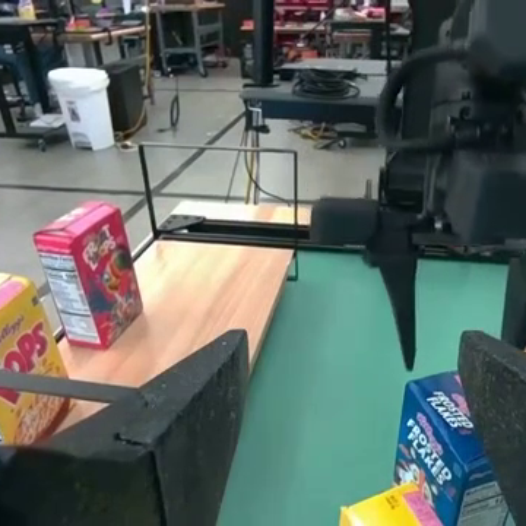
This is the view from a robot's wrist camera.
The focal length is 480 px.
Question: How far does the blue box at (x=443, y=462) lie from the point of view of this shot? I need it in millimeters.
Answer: Approx. 282 mm.

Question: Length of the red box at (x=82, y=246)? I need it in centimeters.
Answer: Approx. 12.9 cm.

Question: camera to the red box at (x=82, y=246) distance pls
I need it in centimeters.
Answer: Approx. 40.9 cm.

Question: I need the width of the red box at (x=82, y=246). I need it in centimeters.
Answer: Approx. 7.7 cm.

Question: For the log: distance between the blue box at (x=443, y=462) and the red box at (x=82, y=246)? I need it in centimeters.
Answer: Approx. 33.4 cm.

